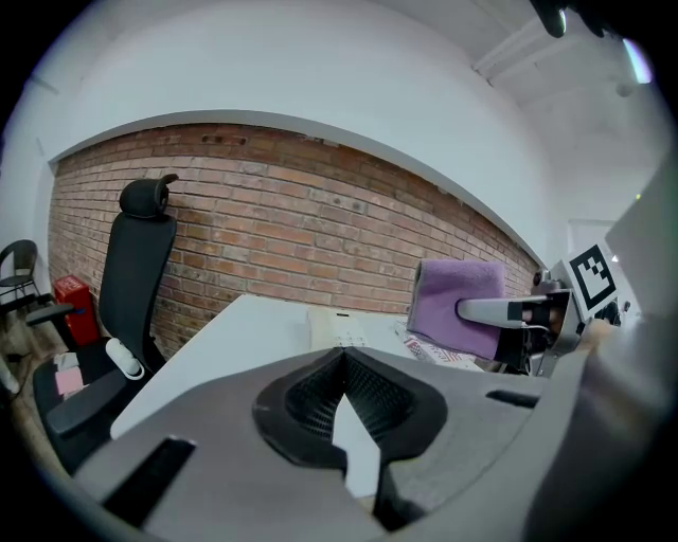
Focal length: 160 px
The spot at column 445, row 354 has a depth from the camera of 38.5 cm.
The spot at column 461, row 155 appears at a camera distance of 56.5 cm.
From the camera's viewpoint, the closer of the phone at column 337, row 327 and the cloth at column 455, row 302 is the cloth.
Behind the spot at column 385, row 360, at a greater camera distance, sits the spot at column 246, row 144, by 41.7 cm.
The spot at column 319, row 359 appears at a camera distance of 9.4 cm.
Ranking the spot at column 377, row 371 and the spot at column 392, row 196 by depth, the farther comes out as the spot at column 392, row 196.
